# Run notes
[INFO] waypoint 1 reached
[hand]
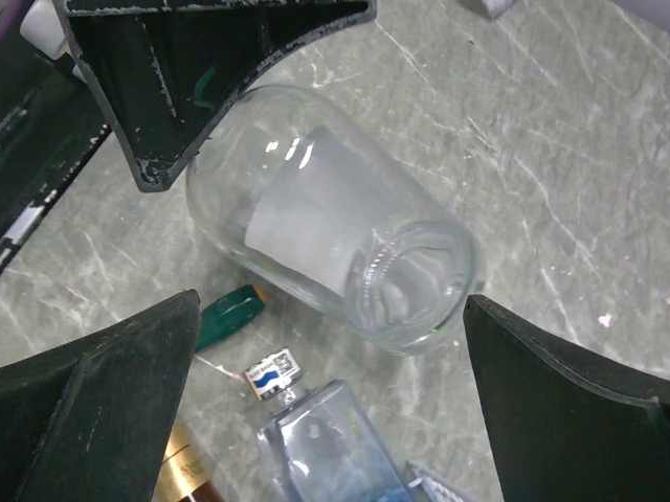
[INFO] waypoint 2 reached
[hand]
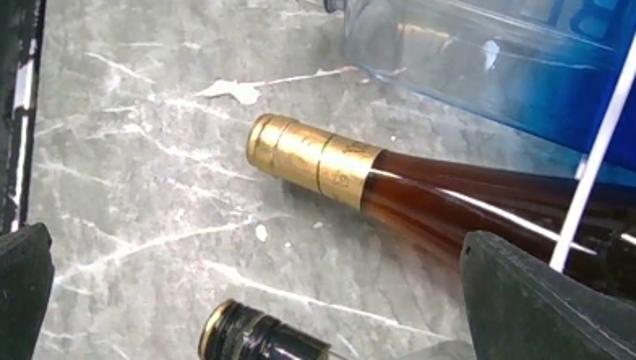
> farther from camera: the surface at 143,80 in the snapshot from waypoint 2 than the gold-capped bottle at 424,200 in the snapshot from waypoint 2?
yes
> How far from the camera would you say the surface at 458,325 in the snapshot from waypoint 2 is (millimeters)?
325
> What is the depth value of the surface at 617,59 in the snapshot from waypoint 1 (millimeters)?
448
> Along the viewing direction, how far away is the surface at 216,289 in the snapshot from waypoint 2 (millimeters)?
350
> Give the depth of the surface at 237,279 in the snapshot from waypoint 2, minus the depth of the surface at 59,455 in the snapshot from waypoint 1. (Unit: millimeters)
269
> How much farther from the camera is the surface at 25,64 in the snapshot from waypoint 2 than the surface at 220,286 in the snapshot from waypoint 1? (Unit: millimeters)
72
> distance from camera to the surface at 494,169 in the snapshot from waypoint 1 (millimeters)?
400
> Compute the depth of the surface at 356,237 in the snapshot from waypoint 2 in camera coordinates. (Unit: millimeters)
347
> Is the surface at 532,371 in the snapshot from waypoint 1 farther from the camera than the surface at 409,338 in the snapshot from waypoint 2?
no
